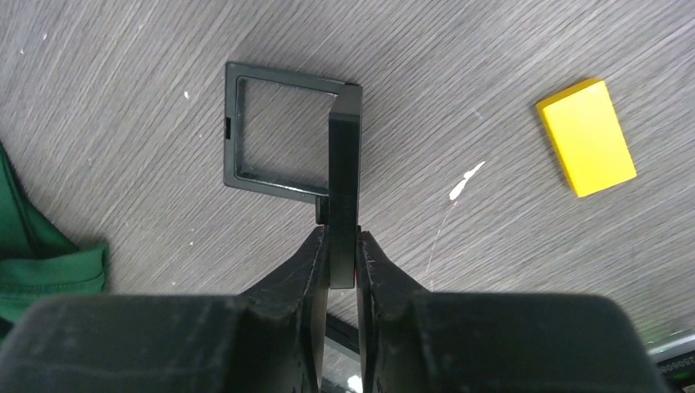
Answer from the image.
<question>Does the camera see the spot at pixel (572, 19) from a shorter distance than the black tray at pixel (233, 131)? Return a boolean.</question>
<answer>True</answer>
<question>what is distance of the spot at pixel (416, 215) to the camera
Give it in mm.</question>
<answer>207 mm.</answer>
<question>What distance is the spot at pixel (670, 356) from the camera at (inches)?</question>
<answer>8.3 in.</answer>
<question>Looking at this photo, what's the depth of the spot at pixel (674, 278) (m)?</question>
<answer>0.192 m.</answer>
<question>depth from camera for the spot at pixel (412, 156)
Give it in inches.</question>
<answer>7.6 in.</answer>
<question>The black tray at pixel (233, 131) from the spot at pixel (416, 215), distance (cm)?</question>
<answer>11.6 cm.</answer>
